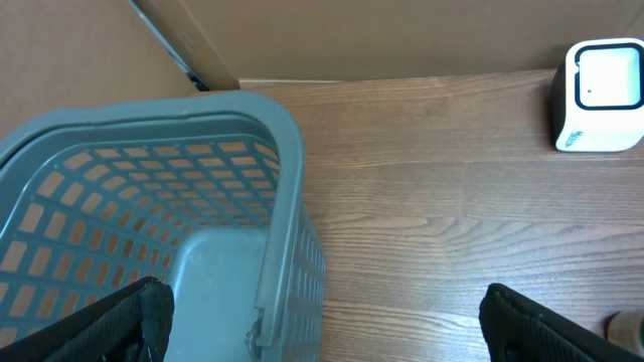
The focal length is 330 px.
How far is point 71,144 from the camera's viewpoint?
0.31m

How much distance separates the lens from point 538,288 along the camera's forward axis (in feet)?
1.28

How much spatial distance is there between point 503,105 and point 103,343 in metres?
0.56

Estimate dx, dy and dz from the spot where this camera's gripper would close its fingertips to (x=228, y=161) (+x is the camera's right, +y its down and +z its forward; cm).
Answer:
(-8.8, -5.3, 21.5)

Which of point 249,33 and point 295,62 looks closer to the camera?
point 249,33

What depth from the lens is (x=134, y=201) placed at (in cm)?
40.2

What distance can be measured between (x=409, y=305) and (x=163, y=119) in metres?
0.35

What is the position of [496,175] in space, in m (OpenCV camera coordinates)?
(0.246, -0.009, 0.460)

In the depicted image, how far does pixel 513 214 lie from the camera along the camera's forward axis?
0.43 m

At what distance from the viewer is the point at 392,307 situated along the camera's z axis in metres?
0.42

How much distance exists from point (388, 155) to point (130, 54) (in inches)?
19.70

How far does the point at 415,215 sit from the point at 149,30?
60.3 cm

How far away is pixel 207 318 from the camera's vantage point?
45.7 centimetres

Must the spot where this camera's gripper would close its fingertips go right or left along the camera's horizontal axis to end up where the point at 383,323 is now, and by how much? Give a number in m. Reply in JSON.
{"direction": "right", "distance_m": 0.079}

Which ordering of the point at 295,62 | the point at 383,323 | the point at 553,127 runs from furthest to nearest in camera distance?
the point at 295,62 → the point at 553,127 → the point at 383,323

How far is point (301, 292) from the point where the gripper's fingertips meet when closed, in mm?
194

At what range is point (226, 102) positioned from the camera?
25.2 cm

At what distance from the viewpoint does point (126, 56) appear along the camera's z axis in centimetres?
58.3

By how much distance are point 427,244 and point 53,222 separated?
17.05 inches

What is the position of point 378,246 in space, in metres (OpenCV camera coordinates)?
(0.078, 0.091, 0.458)

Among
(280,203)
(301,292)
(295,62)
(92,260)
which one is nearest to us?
(280,203)

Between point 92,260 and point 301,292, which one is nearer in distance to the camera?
point 301,292

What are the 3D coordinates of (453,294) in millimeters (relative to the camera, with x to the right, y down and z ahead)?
(165, 141, 411)

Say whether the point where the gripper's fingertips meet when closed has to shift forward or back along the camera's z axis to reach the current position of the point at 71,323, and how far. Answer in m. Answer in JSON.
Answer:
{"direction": "back", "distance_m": 0.030}

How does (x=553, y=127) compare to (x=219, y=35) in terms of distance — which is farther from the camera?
(x=219, y=35)

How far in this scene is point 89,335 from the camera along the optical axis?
66 millimetres

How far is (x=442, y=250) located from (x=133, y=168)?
0.39m
